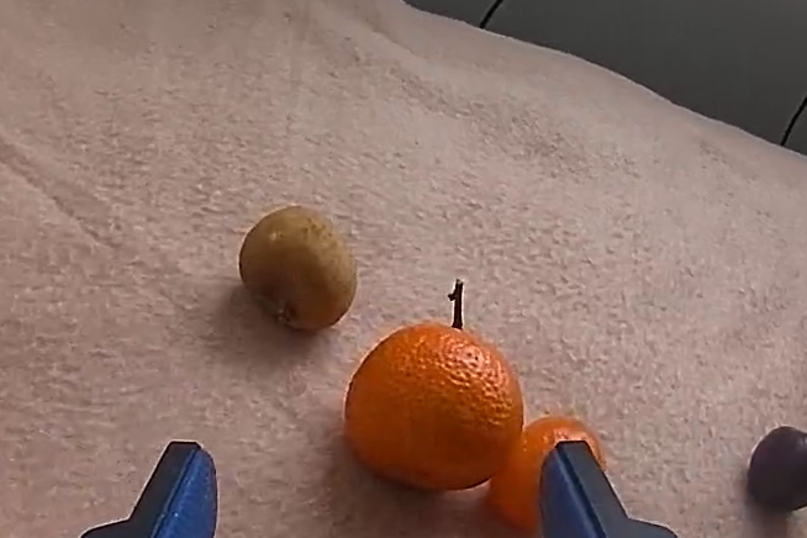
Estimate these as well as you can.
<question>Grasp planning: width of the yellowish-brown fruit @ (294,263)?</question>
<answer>2.4 centimeters</answer>
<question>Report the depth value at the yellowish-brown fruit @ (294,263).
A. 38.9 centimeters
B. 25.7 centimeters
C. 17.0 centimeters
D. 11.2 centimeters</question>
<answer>C. 17.0 centimeters</answer>
